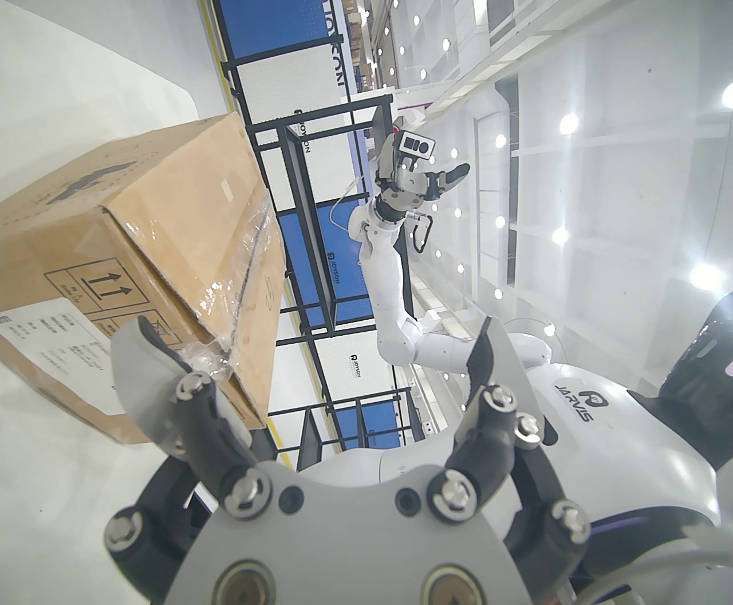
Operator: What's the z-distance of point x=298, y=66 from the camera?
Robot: 2.41 m
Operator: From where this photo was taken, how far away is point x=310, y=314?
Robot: 3.27 m
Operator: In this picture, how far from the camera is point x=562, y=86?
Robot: 3.25 m
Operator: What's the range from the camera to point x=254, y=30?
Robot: 2.29 m
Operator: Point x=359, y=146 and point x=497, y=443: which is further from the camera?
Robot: point x=359, y=146
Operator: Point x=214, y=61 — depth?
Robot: 2.24 m
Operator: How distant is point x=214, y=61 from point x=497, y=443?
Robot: 3.30 m
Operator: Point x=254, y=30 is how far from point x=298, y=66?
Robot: 0.48 m
